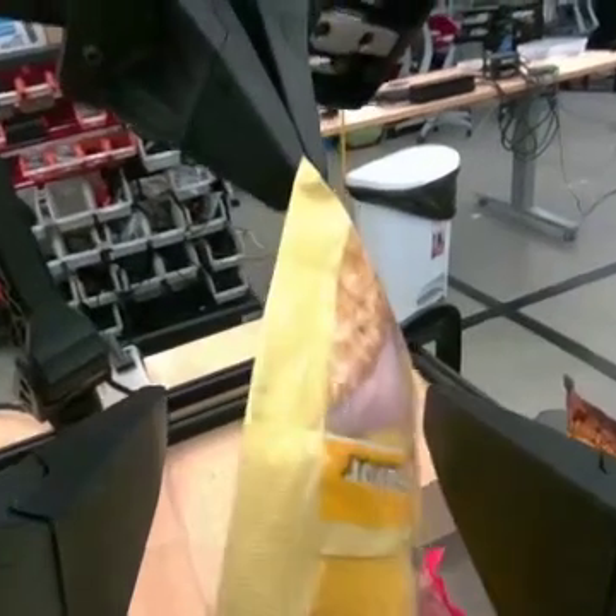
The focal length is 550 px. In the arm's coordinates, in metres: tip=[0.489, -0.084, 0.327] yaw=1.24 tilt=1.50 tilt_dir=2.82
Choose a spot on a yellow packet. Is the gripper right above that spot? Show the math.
Yellow packet: pixel (327, 498)
Going straight down, the gripper lands at: (294, 405)
Gap right in the picture: about 0.003 m
Gap up in the picture: about -0.022 m
Picture right, in the arm's axes = (cos(yaw), sin(yaw)) = (cos(1.24), sin(1.24)) = (0.325, 0.946)
Picture up, in the arm's axes = (-sin(yaw), cos(yaw)) = (-0.946, 0.325)
Move = gap right * picture right + gap up * picture up = 0.003 * (0.325, 0.946) + (-0.022) * (-0.946, 0.325) = (0.022, -0.004) m
New position = tip + move = (0.489, -0.084) + (0.022, -0.004) = (0.511, -0.088) m
Length of the move = sqrt(0.022^2 + (-0.004)^2) = 0.022 m
Lined up (within 0.02 m)? 0.022 >= 0.02, so no
